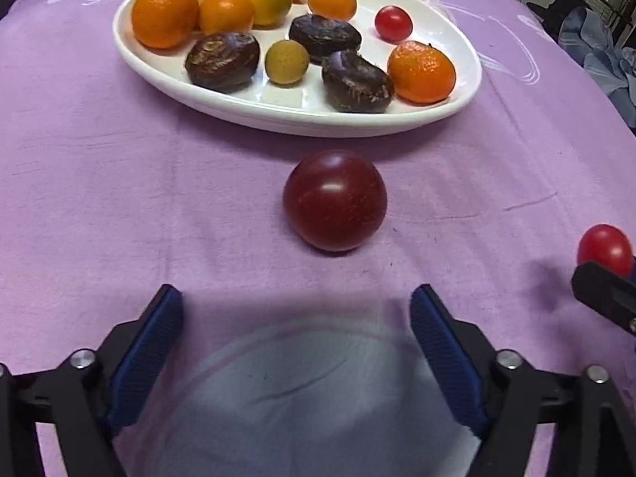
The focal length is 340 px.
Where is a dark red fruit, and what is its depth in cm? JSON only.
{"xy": [335, 194], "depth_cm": 11.9}
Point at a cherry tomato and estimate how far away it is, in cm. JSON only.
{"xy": [391, 20], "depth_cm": 23.4}
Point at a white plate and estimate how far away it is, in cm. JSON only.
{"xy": [264, 106], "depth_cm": 13.4}
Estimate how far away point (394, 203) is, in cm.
16.1
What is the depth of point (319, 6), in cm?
23.8
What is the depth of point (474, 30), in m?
0.297
